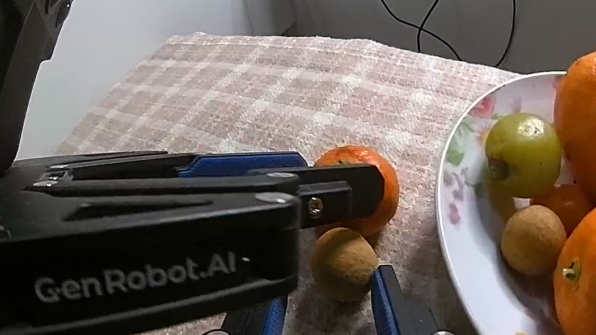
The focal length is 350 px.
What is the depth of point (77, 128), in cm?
27.2
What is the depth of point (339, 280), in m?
0.123
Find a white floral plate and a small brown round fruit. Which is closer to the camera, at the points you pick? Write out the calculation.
White floral plate: at (510, 309), depth ≈ 9.8 cm
Small brown round fruit: at (343, 261), depth ≈ 12.3 cm
Compare the depths: 9.8 < 12.3
Answer: white floral plate
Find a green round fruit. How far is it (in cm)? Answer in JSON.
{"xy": [523, 148], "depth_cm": 11.3}
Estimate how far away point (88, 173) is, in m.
0.101
